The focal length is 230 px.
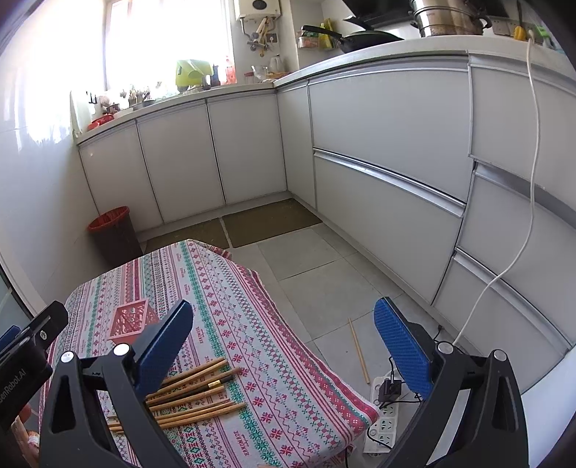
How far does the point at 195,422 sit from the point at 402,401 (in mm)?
461

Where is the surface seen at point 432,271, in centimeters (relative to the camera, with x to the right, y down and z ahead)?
(40.3, 10.3, 53.2)

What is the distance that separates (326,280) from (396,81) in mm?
712

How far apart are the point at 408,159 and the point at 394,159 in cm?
5.2

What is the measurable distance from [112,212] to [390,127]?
4.532 ft

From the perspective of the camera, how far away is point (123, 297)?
45.6 cm

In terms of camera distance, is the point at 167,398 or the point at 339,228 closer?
the point at 167,398

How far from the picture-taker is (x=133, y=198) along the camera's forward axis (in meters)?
1.083

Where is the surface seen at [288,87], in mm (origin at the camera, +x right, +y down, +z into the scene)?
(3, -759, 990)

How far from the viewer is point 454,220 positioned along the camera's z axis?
0.427 metres

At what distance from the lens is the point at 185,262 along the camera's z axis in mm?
571

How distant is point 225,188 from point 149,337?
1.309 m

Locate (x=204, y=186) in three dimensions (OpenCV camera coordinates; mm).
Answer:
(-487, -279, 1246)

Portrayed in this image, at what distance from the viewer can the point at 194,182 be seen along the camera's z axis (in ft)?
3.953

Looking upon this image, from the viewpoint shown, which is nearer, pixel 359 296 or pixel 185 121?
pixel 359 296

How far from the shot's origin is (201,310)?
420 mm

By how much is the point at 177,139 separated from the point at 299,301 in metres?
1.029

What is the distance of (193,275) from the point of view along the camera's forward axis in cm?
52.8

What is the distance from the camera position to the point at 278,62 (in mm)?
1371

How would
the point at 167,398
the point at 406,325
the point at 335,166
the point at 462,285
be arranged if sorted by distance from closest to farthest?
the point at 406,325, the point at 167,398, the point at 462,285, the point at 335,166

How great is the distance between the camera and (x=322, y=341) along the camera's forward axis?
0.616 meters

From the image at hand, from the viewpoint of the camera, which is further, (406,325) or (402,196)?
(402,196)

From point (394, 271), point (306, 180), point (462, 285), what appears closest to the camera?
point (462, 285)
